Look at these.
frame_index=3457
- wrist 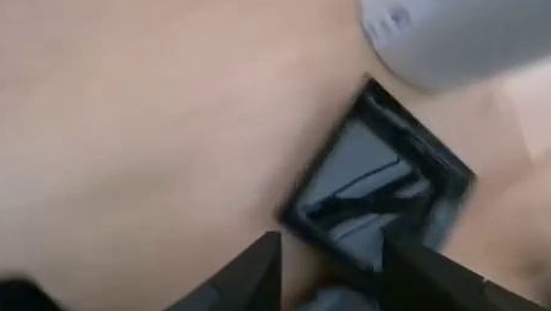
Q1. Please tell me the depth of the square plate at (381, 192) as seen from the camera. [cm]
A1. 14 cm

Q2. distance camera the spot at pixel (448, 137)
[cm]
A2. 17 cm

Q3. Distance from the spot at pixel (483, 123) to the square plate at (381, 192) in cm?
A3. 7 cm

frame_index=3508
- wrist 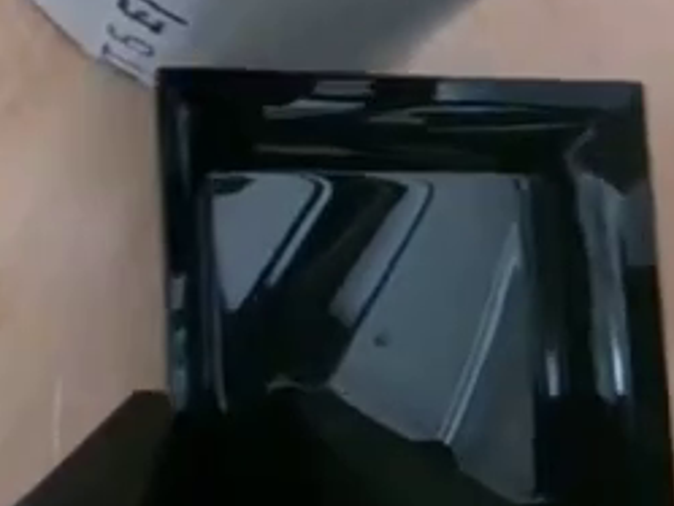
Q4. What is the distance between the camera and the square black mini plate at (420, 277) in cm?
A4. 11 cm

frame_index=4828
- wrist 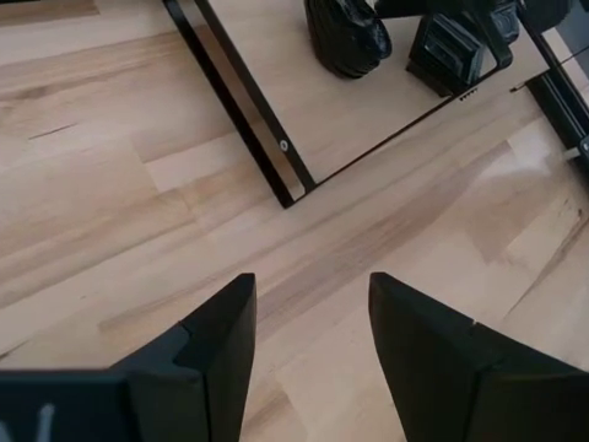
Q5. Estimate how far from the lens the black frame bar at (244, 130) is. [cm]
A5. 30 cm

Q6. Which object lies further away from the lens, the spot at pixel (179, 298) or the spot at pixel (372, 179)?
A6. the spot at pixel (372, 179)

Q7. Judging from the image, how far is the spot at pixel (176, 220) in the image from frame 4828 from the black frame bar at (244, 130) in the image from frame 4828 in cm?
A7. 9 cm

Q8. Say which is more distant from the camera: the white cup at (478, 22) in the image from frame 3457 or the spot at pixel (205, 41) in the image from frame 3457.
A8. the spot at pixel (205, 41) in the image from frame 3457

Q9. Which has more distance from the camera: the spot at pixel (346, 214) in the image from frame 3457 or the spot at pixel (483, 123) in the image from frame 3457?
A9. the spot at pixel (483, 123) in the image from frame 3457

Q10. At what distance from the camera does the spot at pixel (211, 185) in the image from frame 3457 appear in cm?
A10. 14 cm

